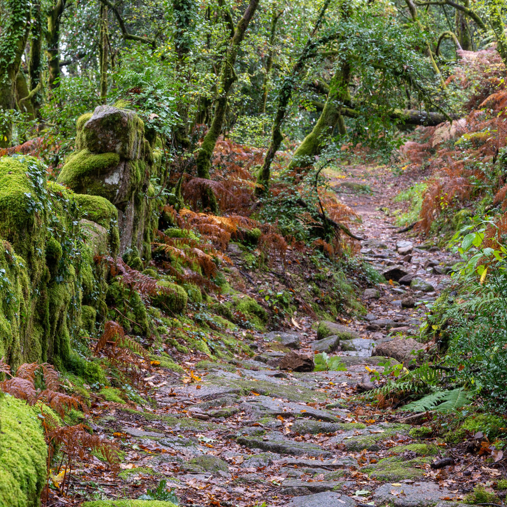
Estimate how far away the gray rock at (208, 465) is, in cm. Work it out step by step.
Edge pixels: (182, 466), (228, 468)
True size ~ 36.2 cm
Size in the image = sqrt((228 - 182)**2 + (468 - 466)**2) = 46 px
Focal length ~ 610 px
Distance = focal length * true size / size in the image = 610 * 36.2 / 46 = 480.0 cm
